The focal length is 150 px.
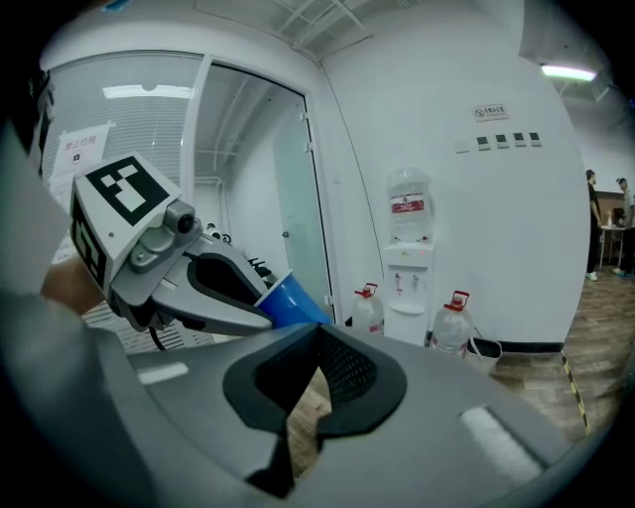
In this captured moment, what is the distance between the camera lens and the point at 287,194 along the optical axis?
164.6 centimetres

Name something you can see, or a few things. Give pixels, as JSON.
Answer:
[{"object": "water dispenser", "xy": [407, 265]}, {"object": "glass partition", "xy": [248, 189]}]

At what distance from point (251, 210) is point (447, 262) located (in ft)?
9.985

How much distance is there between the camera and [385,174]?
40.82 inches

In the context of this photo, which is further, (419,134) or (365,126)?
(365,126)

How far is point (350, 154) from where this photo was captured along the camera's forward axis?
3.913 feet

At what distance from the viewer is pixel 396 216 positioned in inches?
33.38

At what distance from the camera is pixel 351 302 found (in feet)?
4.709

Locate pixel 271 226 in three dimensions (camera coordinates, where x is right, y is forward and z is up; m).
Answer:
(-0.761, 2.277, 0.385)

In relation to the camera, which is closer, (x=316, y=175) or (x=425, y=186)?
(x=425, y=186)

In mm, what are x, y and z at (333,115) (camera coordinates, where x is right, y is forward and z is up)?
(139, 1189, 1348)

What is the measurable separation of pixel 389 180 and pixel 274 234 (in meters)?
1.827

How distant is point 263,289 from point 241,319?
0.045m

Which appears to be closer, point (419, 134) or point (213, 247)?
point (213, 247)

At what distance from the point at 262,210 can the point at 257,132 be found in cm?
147.2

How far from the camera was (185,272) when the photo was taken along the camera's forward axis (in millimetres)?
99

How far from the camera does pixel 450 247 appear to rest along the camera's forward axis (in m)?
0.824

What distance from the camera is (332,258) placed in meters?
1.268
